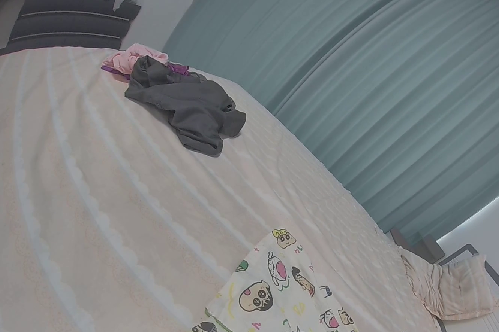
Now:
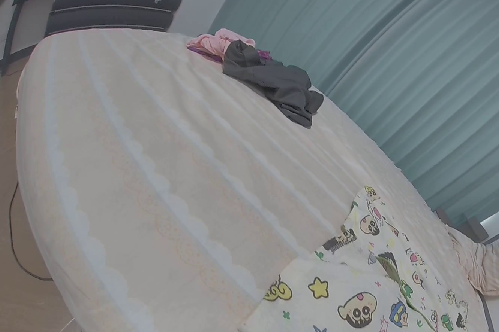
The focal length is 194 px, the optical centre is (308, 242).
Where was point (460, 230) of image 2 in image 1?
[415, 251]
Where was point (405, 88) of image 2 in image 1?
[357, 106]
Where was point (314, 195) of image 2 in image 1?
[171, 265]
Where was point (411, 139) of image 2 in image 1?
[362, 159]
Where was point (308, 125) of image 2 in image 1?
[215, 153]
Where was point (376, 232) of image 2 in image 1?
[267, 305]
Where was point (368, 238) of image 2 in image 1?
[251, 318]
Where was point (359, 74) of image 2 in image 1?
[310, 91]
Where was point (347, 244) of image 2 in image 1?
out of view
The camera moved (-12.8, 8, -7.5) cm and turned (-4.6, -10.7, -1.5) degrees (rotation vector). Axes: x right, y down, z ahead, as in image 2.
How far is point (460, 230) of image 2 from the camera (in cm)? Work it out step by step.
Match in image 1: (415, 251)
Lens distortion: too large to triangulate
Estimated depth ≈ 143.2 cm
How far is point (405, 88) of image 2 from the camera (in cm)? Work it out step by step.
Match in image 1: (357, 106)
Lens distortion: too large to triangulate
Estimated depth ≈ 109.4 cm
